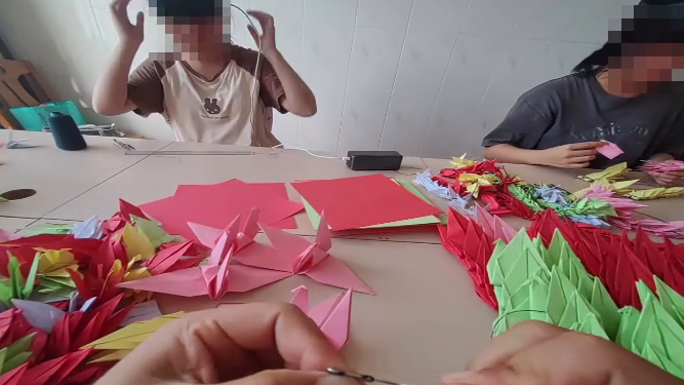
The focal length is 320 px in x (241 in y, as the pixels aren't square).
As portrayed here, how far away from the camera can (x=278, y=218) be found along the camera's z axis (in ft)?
1.835

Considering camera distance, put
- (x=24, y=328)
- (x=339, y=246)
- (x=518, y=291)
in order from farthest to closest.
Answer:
(x=339, y=246) > (x=518, y=291) > (x=24, y=328)

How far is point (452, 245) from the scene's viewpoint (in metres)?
0.481

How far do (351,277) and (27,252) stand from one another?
1.249 feet

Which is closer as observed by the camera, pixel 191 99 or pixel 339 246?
pixel 339 246

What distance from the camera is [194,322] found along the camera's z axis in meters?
0.109

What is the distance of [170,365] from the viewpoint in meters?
0.097

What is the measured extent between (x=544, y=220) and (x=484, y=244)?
0.527 feet

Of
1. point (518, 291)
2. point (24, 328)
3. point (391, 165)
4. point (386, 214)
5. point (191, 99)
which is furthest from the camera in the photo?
point (191, 99)

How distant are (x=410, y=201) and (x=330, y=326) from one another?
0.395 meters

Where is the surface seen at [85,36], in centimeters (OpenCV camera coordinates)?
(-144.4, -114.5, 183.6)

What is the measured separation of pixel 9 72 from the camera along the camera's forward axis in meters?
1.576

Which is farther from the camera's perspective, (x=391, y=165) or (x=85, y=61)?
(x=85, y=61)

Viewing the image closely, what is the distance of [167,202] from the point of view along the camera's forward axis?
57.5 centimetres

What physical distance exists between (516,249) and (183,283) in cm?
41.0

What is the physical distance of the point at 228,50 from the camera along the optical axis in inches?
39.42

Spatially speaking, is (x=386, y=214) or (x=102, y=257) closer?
(x=102, y=257)

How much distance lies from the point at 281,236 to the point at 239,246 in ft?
0.195

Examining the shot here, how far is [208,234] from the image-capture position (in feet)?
1.468

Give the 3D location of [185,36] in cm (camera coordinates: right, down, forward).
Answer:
(-42.7, -55.3, 90.5)

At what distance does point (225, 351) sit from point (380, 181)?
62.2cm

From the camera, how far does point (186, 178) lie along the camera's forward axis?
685 mm

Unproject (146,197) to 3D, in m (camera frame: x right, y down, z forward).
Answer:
(-0.370, 0.014, 0.591)
